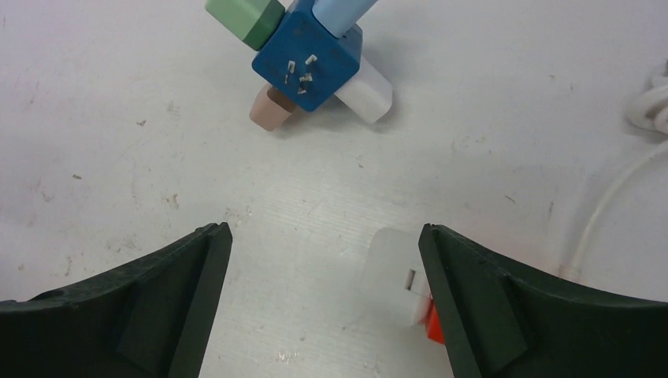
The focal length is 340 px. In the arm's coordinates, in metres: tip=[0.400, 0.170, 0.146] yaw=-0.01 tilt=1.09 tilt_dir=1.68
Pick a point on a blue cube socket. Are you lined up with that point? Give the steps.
Blue cube socket: at (307, 62)
Going straight down, the gripper lands at: (364, 244)
Error right in the picture ~ -0.028 m
Error up in the picture ~ 0.125 m
Picture right, in the arm's axes = (cos(yaw), sin(yaw)) = (cos(-0.01), sin(-0.01)) = (1.000, -0.010)
Picture up, in the arm's axes = (-sin(yaw), cos(yaw)) = (0.010, 1.000)
Move = error right * picture right + error up * picture up = -0.028 * (1.000, -0.010) + 0.125 * (0.010, 1.000) = (-0.027, 0.125) m
Target = tip + move = (0.400, 0.170) + (-0.027, 0.125) = (0.373, 0.295) m
Distance to move = sqrt((-0.027)**2 + 0.125**2) = 0.128 m
Lined up (within 0.02 m)? 0.128 >= 0.02, so no
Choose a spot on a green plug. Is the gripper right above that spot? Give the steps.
Green plug: at (249, 17)
Going straight down, the gripper lands at: (364, 244)
Error right in the picture ~ -0.062 m
Error up in the picture ~ 0.146 m
Picture right, in the arm's axes = (cos(yaw), sin(yaw)) = (cos(-0.01), sin(-0.01)) = (1.000, -0.010)
Picture up, in the arm's axes = (-sin(yaw), cos(yaw)) = (0.010, 1.000)
Move = error right * picture right + error up * picture up = -0.062 * (1.000, -0.010) + 0.146 * (0.010, 1.000) = (-0.061, 0.147) m
Target = tip + move = (0.400, 0.170) + (-0.061, 0.147) = (0.339, 0.317) m
Distance to move = sqrt((-0.061)**2 + 0.147**2) = 0.159 m
Lined up (within 0.02 m)? 0.159 >= 0.02, so no
